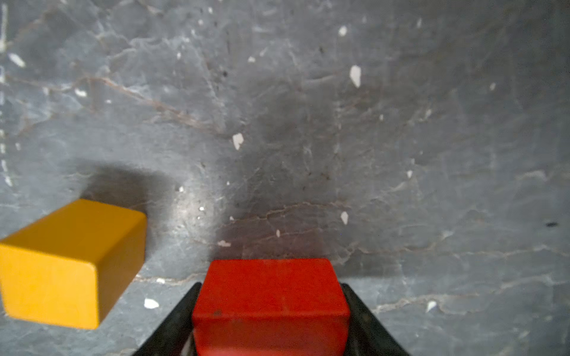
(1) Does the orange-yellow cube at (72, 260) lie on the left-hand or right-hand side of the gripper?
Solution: Left
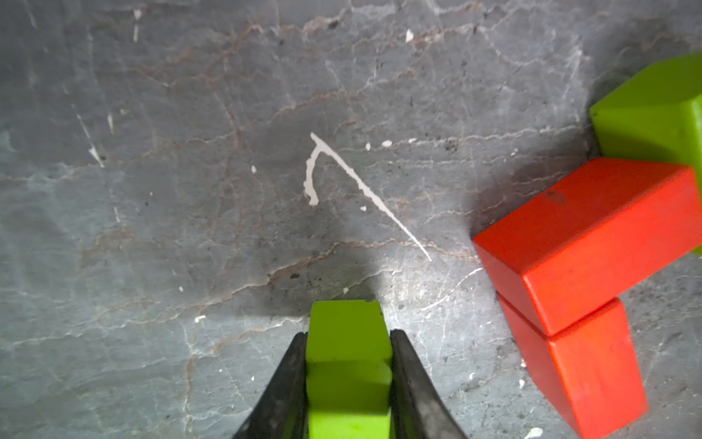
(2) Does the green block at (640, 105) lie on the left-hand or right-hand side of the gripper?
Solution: Right
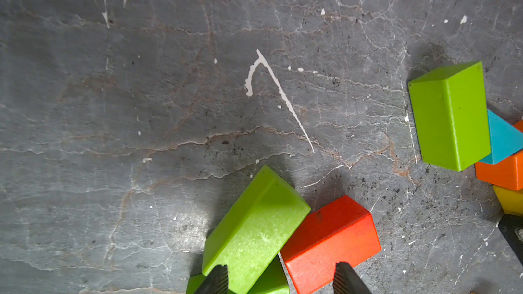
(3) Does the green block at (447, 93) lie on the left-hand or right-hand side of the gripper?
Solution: Right
